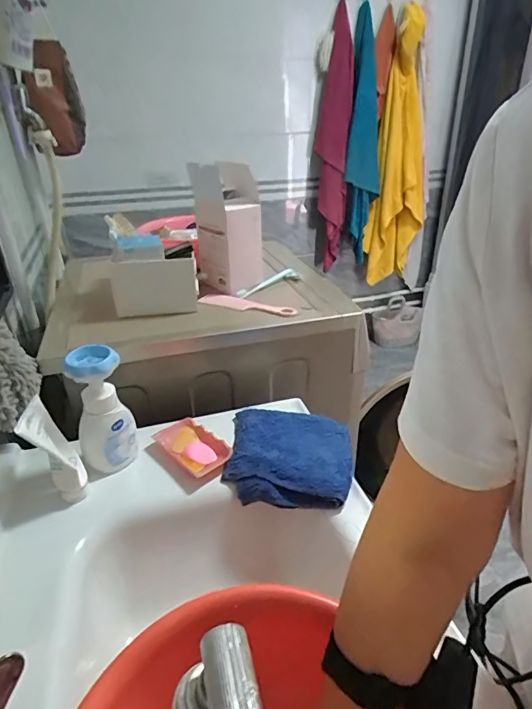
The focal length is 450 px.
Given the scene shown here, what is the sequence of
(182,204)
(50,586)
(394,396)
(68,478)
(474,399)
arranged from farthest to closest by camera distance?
(182,204) → (394,396) → (68,478) → (50,586) → (474,399)

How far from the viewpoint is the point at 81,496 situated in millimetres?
635

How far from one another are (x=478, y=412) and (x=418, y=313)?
2.612 meters

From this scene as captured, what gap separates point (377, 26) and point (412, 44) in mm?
220

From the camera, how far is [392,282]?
270.9 cm

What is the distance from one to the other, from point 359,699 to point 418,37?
247.5 cm

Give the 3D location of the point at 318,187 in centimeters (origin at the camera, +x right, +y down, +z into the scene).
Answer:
(25.4, -80.2, 215.2)

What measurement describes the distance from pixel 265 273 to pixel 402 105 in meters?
1.592

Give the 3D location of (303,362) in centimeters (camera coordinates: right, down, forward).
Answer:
(7.5, 1.5, 90.2)

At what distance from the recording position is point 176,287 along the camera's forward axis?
86.9cm

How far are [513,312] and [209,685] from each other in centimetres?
25.8

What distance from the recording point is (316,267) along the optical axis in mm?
2464

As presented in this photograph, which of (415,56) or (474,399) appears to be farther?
(415,56)

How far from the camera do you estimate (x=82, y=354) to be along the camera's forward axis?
62.9 cm

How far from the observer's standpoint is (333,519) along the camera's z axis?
23.74 inches

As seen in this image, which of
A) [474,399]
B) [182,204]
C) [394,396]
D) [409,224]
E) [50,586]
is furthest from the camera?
[409,224]

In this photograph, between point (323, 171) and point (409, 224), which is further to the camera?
point (409, 224)

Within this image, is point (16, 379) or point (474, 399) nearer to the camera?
point (474, 399)

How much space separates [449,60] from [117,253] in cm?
215.8

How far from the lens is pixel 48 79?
1086 mm

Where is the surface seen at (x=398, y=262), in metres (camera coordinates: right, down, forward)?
(0.751, -0.521, 2.533)

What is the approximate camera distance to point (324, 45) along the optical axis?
189.1 cm

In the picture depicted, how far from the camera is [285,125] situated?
2592 millimetres
